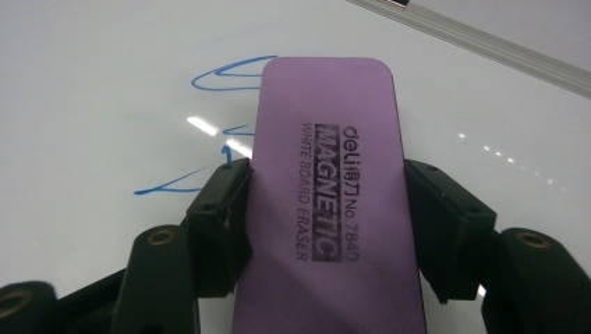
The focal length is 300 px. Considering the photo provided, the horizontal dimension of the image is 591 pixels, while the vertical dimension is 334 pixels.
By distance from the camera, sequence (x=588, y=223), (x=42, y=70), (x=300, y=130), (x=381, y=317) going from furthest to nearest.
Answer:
(x=42, y=70) → (x=588, y=223) → (x=300, y=130) → (x=381, y=317)

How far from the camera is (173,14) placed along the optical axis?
17.1cm

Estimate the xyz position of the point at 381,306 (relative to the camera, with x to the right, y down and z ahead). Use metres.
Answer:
(0.020, 0.033, 0.072)

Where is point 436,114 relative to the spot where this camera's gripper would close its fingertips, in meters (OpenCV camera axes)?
(0.060, -0.032, 0.033)

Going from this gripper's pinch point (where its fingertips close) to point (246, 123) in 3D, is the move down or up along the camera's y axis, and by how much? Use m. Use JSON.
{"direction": "up", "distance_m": 0.027}

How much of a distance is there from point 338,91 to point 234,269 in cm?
6.2

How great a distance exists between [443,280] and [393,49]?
0.431ft

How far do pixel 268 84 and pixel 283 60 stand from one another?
0.011 meters

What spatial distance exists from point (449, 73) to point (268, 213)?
131 mm

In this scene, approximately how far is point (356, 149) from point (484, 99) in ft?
0.339

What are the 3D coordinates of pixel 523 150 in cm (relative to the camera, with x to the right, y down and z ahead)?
(10.5, -0.7, 13.8)

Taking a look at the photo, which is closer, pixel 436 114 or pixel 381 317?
pixel 381 317

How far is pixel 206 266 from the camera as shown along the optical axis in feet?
0.230

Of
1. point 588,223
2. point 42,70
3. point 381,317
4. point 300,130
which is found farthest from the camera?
point 42,70

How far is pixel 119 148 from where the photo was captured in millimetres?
132

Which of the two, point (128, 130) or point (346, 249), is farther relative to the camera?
point (128, 130)

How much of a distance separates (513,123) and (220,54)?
5.89 inches

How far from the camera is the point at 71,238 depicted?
115mm

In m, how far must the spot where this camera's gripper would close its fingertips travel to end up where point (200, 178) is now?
0.051

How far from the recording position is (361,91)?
97 mm

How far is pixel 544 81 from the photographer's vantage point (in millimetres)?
157

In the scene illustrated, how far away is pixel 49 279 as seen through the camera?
10.8cm

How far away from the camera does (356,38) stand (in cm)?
16.6

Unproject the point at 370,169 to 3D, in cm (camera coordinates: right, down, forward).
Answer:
(2.1, 0.1, 8.5)

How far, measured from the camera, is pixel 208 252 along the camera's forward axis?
6.9cm

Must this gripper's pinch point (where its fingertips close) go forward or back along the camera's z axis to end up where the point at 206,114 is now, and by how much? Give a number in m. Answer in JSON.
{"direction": "forward", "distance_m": 0.029}

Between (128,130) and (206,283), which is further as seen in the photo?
(128,130)
